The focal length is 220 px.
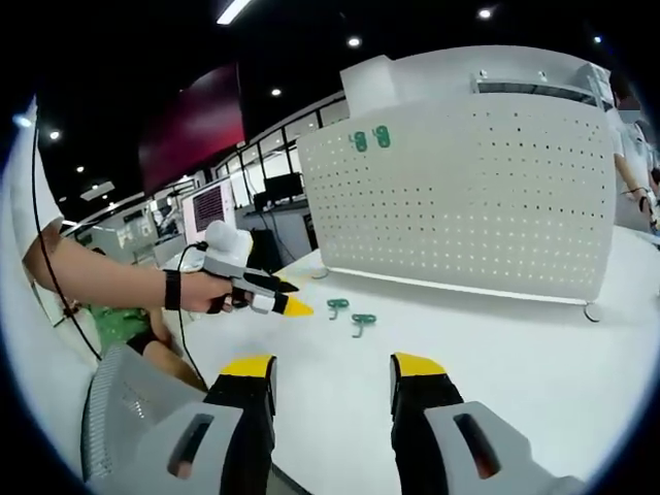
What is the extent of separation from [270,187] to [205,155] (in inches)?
93.56

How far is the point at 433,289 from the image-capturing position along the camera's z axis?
42.1 cm

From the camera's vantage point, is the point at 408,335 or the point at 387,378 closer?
the point at 387,378

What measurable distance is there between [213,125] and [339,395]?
784mm

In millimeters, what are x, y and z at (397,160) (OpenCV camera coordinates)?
(121, -179, 372)

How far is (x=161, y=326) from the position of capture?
30.24 inches

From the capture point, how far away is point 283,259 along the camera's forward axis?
271.9 cm

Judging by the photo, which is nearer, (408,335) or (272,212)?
(408,335)

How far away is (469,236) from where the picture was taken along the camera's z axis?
0.341 m

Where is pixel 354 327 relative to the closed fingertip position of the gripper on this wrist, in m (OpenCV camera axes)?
(0.025, 0.072, 0.243)

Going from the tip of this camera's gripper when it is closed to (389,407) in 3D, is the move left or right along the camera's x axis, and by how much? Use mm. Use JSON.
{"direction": "right", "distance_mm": 55}

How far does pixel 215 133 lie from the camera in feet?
1.802

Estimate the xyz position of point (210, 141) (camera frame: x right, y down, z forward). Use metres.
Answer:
(-0.401, -0.372, 0.560)

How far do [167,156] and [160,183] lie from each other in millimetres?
114

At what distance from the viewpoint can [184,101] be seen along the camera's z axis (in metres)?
0.509

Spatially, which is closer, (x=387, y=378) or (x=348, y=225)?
(x=387, y=378)

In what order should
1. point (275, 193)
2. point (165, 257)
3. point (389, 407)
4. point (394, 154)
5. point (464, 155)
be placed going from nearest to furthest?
point (389, 407), point (464, 155), point (394, 154), point (275, 193), point (165, 257)

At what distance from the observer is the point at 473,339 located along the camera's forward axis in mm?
266

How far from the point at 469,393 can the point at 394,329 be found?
0.172 metres

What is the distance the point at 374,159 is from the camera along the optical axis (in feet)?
1.312

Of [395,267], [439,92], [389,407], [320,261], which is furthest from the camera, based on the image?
[439,92]

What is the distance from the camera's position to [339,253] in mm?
567

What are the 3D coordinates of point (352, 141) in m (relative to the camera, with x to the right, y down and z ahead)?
(0.039, -0.238, 0.412)

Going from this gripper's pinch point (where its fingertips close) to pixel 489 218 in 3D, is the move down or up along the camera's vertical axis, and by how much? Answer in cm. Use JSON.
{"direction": "up", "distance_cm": 12.0}

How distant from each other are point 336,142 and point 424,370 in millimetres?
466

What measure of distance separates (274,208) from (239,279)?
8.530 ft

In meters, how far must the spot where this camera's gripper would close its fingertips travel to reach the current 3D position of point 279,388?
0.212
